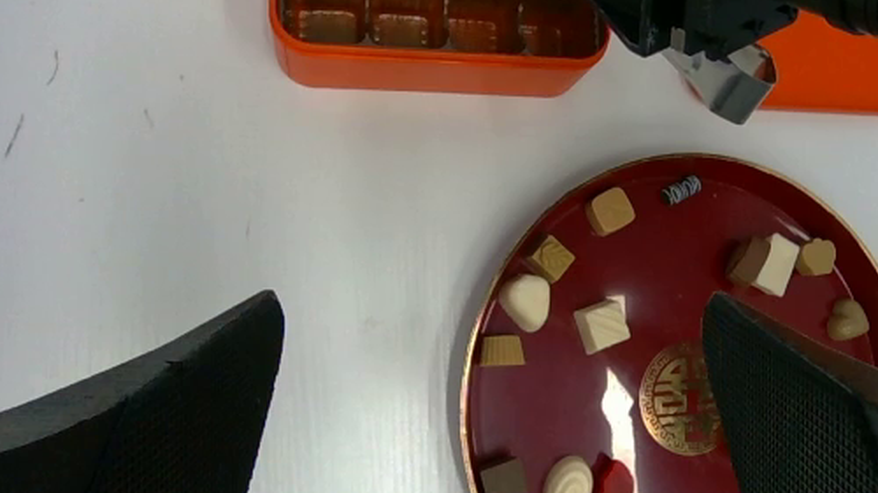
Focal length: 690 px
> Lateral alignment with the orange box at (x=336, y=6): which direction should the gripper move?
left
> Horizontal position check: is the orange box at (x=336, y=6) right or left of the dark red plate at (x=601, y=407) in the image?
left
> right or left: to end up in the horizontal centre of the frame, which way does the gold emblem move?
left
